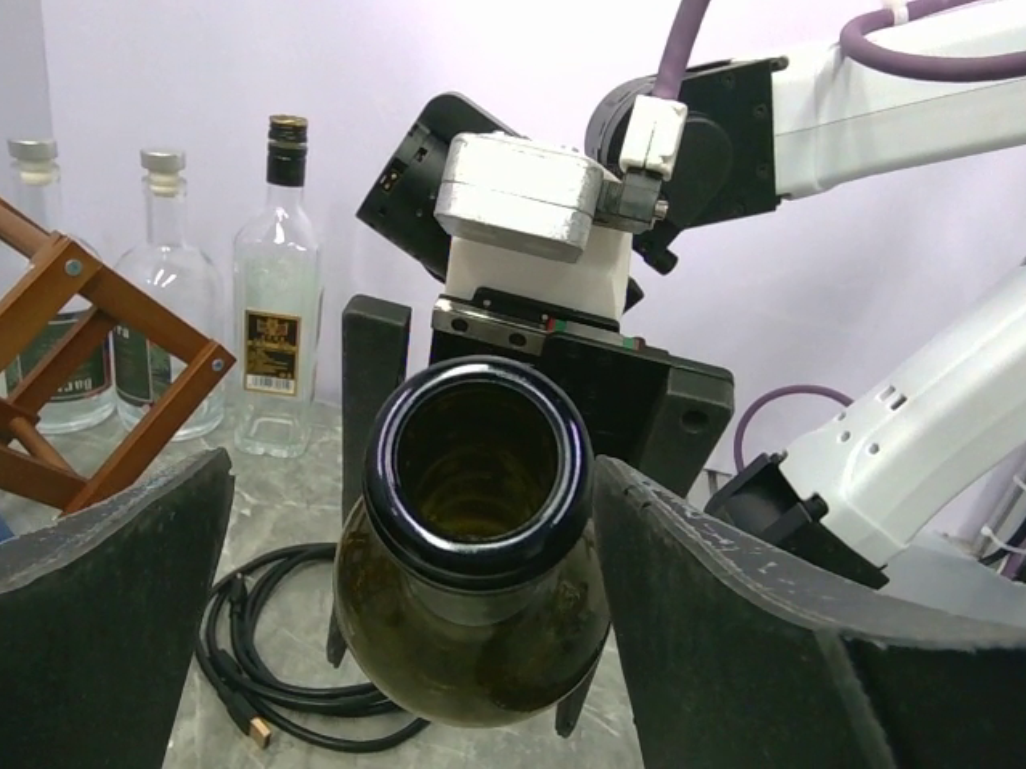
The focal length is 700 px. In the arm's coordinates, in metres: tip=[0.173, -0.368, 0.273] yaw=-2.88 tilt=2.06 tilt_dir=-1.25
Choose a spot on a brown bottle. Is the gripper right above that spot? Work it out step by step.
Brown bottle: at (471, 593)
Spot straight below the gripper: (386, 658)
Error right in the picture ≈ 0.008 m
Error up in the picture ≈ -0.063 m (measured in the arm's xy plane; from this camera angle, the point appears above the landing spot)
Picture right, in the arm's axes = (cos(yaw), sin(yaw)) = (cos(-2.88), sin(-2.88)) = (-0.966, -0.259)
Picture up, in the arm's axes = (-sin(yaw), cos(yaw)) = (0.259, -0.966)
Move = error right × picture right + error up × picture up = 0.008 × (-0.966, -0.259) + (-0.063) × (0.259, -0.966) = (-0.024, 0.059) m
New position = tip + move = (0.173, -0.368) + (-0.024, 0.059) = (0.149, -0.309) m
Length of the move = √((-0.024)² + 0.059²) = 0.064 m
Lined up (within 0.02 m)? 0.064 ≥ 0.02, so no
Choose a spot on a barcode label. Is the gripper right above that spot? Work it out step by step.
Barcode label: at (272, 384)
Spot straight below the gripper: (386, 658)
Error right in the picture ≈ -0.118 m
Error up in the picture ≈ 0.403 m
Picture right, in the arm's axes = (cos(yaw), sin(yaw)) = (cos(-2.88), sin(-2.88)) = (-0.966, -0.259)
Picture up, in the arm's axes = (-sin(yaw), cos(yaw)) = (0.259, -0.966)
Move = error right × picture right + error up × picture up = -0.118 × (-0.966, -0.259) + 0.403 × (0.259, -0.966) = (0.218, -0.359) m
New position = tip + move = (0.173, -0.368) + (0.218, -0.359) = (0.391, -0.727) m
Length of the move = √(0.218² + (-0.359)²) = 0.420 m
Lined up (within 0.02 m)? 0.420 ≥ 0.02, so no
